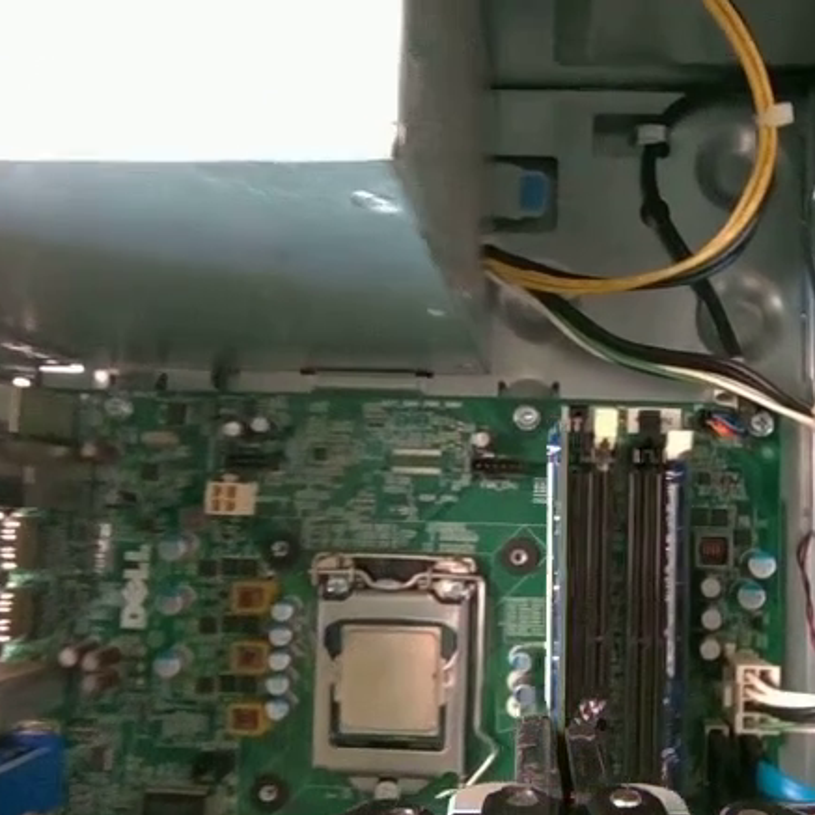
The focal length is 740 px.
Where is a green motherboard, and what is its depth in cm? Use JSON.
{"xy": [224, 567], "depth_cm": 23.2}
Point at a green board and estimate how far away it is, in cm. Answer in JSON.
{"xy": [364, 474], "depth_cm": 23.4}
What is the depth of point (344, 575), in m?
0.229
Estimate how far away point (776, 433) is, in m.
0.230
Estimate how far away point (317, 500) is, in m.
0.234
